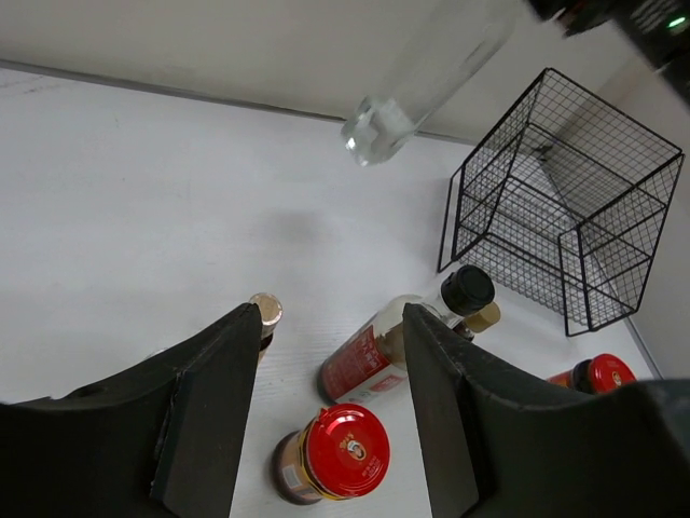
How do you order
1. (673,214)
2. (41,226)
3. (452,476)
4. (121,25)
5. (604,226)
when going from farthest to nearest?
(604,226) > (673,214) > (121,25) > (41,226) > (452,476)

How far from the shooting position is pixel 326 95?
27.09 inches

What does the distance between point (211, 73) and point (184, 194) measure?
0.684 ft

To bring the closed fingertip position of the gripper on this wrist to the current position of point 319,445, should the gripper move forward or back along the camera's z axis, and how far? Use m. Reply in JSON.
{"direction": "forward", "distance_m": 0.152}

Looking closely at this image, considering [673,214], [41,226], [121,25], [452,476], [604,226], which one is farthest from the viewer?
[604,226]

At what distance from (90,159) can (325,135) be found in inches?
13.16

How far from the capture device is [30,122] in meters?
0.484

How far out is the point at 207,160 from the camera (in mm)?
557

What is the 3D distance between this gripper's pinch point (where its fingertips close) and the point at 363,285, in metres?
0.408

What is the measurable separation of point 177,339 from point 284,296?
12.9 centimetres

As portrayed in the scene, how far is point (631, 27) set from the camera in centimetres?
27.5

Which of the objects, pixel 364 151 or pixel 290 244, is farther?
pixel 290 244

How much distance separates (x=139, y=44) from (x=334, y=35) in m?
0.264

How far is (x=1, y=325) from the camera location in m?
0.374

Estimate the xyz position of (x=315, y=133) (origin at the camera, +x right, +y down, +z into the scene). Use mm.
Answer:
(-52, -209, 669)

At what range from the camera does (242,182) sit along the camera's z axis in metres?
0.561

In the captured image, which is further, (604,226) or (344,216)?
(604,226)

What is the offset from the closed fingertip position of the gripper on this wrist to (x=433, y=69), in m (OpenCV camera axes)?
(0.081, -0.187, 0.217)

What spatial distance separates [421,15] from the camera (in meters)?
0.610

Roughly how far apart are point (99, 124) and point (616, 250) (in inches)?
35.97

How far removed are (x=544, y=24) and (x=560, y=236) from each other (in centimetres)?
36.6

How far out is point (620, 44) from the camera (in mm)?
760

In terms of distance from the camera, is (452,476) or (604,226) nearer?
(452,476)

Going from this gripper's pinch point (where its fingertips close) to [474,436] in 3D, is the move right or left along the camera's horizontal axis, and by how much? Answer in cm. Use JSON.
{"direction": "right", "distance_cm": 2.6}

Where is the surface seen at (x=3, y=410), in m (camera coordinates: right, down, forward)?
(-0.034, 0.014, 0.041)

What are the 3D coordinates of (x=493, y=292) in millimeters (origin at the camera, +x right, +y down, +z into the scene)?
(99, 19, 289)

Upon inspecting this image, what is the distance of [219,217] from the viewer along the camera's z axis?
20.48 inches
